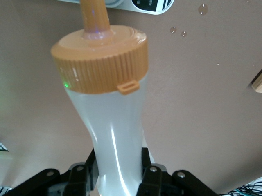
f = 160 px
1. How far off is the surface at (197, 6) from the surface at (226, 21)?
1.8 inches
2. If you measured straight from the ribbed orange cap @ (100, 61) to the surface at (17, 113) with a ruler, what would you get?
16.9 inches
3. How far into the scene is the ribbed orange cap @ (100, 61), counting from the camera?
3.0 inches
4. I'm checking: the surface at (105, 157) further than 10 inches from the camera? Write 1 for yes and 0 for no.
0
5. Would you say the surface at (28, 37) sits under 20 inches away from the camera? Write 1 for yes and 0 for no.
1
